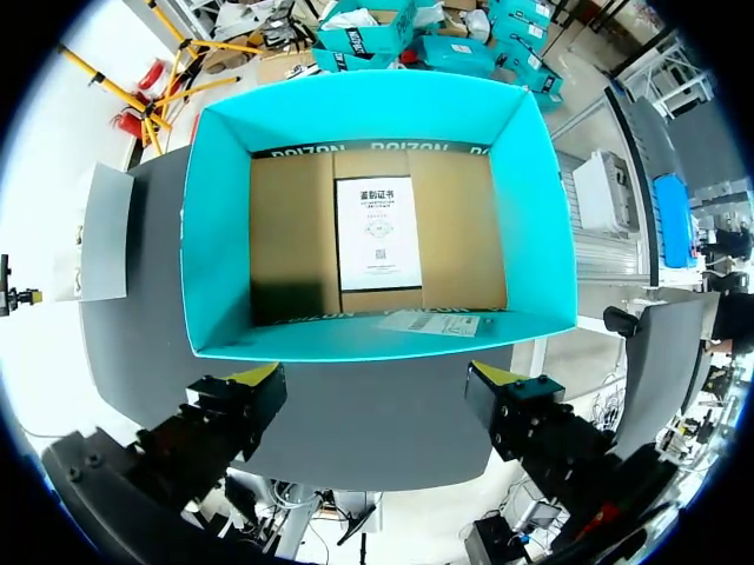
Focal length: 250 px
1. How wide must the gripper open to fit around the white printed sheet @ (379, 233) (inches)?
Probably around 4 in.
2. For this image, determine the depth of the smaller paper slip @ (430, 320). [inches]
About 11 in from the camera.
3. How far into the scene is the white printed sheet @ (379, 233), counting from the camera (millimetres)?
Around 348 mm.
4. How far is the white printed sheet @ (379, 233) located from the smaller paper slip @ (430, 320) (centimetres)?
Approximately 15 cm.
